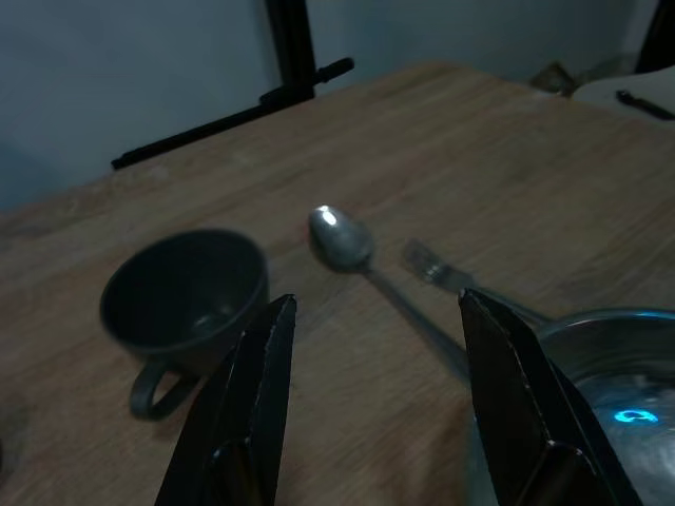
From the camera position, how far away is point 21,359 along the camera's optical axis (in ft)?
0.943

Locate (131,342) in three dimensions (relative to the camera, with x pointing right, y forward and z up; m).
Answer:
(-0.110, 0.226, -0.049)

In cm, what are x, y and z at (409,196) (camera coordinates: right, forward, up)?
(6.4, 38.4, 4.8)

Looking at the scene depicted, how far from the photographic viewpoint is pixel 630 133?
427mm

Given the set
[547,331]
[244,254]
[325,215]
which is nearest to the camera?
[547,331]

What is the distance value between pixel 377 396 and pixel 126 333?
143 millimetres

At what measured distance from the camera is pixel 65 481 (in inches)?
8.80

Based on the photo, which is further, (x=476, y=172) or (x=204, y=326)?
(x=476, y=172)

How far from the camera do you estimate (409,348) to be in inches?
10.40

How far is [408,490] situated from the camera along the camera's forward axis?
0.669ft

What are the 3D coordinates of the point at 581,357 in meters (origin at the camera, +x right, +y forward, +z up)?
(0.112, 0.195, -0.050)

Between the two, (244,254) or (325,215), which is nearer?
(244,254)

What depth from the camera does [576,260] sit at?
11.97 inches

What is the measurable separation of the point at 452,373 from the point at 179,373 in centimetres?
15.4

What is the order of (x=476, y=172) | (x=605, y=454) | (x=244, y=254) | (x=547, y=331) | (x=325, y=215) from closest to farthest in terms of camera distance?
(x=605, y=454)
(x=547, y=331)
(x=244, y=254)
(x=325, y=215)
(x=476, y=172)

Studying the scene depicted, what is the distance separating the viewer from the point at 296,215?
380 millimetres

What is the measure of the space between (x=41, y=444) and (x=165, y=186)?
266mm

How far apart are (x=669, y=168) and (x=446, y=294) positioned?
0.257 metres

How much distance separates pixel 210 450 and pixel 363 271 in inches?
10.19

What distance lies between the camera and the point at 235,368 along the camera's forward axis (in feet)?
0.250

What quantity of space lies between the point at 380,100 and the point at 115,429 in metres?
0.456

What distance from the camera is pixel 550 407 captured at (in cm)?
6.7

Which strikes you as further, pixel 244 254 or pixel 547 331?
pixel 244 254
